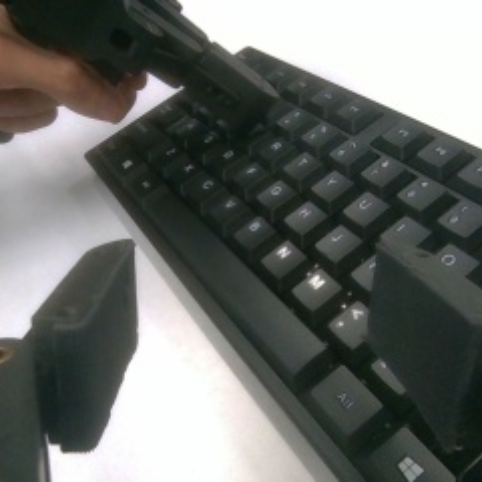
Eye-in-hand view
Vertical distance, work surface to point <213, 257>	18 mm
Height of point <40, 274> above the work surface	0 mm
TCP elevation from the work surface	67 mm
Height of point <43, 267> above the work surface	0 mm
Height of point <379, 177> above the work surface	23 mm
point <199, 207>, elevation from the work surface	18 mm
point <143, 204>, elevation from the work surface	17 mm
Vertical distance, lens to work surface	157 mm
